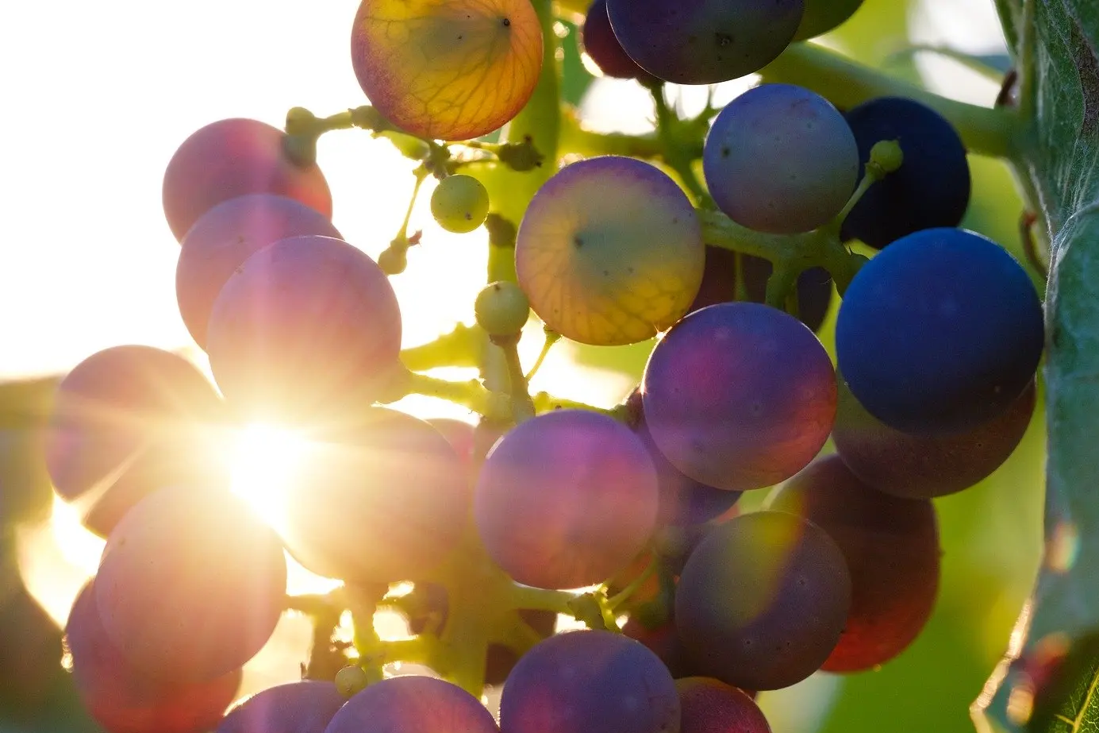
Does pixel <121, 450> fall at a range of less than 100 millimeters from the camera?

no

What is the Euclidean distance between the grape at pixel <871, 559> and the blue grape at pixel <940, 332>? In mm, please.

31

closer one? the grape at pixel <871, 559> / the blue grape at pixel <940, 332>

blue grape

What distance separates pixel <121, 450> from pixel <881, 513>? In mm, please.

60

How far from the camera would you say pixel <881, 513> is? In mm, please.

164

So how far away from us is pixel <678, 391> in this picture? In mm, please.

143

Say how far pixel <265, 559> is from pixel <678, 391>. In mm, please.

32

